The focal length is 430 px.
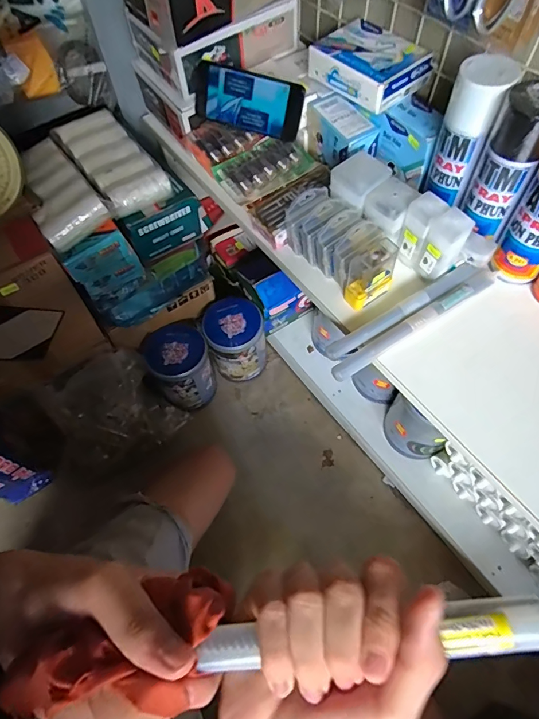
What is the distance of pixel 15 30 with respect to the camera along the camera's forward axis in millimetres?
632

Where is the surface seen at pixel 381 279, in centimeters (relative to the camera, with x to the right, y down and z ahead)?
(14.3, -10.3, 54.8)

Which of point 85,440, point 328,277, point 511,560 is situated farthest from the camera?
point 85,440

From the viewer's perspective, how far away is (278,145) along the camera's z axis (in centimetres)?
64.6

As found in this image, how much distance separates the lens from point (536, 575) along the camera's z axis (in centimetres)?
65.7

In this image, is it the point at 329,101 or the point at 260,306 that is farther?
the point at 260,306

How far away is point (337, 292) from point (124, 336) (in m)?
0.396

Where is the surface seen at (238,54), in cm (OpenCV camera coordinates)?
(-4.7, -47.0, 65.8)

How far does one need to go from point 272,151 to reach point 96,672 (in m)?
0.647

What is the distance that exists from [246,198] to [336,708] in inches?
23.05

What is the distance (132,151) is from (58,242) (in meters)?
0.189

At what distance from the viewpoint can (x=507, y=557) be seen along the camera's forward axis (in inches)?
26.99

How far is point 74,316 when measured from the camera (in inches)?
25.82

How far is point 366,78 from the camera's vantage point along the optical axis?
56.5cm

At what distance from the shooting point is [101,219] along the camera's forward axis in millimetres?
602

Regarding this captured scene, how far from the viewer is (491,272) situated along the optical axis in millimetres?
572

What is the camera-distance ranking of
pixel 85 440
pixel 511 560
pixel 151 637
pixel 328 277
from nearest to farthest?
pixel 151 637
pixel 328 277
pixel 511 560
pixel 85 440

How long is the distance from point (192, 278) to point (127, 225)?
18.2 centimetres

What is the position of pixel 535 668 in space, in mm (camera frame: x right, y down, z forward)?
(414, 481, 663)

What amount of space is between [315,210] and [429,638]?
1.678 ft

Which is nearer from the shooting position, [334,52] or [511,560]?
[334,52]

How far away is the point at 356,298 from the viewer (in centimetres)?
56.1

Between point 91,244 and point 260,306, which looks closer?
point 91,244
